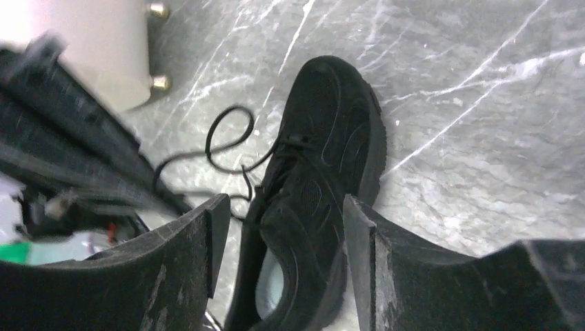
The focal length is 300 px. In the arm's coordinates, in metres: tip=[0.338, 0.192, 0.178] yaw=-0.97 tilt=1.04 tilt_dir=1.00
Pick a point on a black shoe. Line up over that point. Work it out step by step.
Black shoe: at (328, 162)
Going straight down, the gripper lands at: (390, 190)
Offset right in the picture ≈ -0.034 m
Offset up in the picture ≈ 0.025 m
Picture right, in the arm's axes = (cos(yaw), sin(yaw)) = (cos(-0.97), sin(-0.97)) = (0.565, -0.825)
Picture up, in the arm's axes = (-sin(yaw), cos(yaw)) = (0.825, 0.565)
Move = offset right × picture right + offset up × picture up = -0.034 × (0.565, -0.825) + 0.025 × (0.825, 0.565) = (0.001, 0.042) m
New position = tip + move = (0.338, 0.192) + (0.001, 0.042) = (0.339, 0.234) m
Distance to move = √(0.001² + 0.042²) = 0.042 m
Lined up already (within 0.02 m)? 0.042 ≥ 0.02, so no
